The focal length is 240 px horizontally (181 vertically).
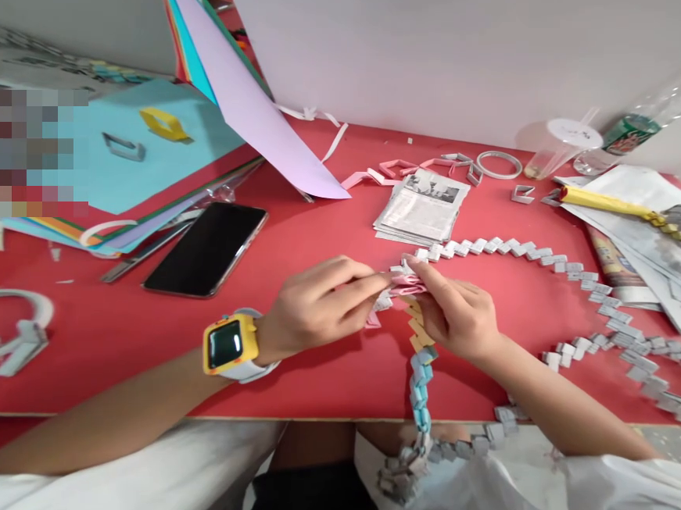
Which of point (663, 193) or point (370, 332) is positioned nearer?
point (370, 332)

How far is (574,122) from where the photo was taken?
1.008ft

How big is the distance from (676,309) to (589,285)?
14.8 centimetres

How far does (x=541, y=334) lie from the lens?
254mm

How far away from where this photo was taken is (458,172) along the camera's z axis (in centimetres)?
40.1

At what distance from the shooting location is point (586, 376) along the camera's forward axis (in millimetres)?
222

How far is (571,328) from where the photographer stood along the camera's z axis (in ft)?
0.813

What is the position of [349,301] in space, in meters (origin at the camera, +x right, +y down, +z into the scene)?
(0.007, 0.041, 0.165)

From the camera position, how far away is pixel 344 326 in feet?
0.617

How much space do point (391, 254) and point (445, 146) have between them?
0.334 m

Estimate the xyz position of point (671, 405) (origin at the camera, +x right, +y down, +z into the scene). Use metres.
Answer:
(0.350, 0.218, 0.172)

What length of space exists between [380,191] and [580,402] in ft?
1.360

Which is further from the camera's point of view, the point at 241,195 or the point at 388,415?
the point at 241,195

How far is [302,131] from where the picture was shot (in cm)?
48.2

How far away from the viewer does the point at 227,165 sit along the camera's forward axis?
0.427m

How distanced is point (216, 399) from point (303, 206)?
30.5cm

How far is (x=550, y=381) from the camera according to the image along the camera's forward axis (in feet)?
0.583

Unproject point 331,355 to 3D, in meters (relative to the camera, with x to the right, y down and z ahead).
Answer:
(-0.007, 0.143, 0.271)

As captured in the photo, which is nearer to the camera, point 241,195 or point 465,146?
point 241,195

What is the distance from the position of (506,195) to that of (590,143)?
148 millimetres

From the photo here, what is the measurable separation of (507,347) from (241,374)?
0.709 ft
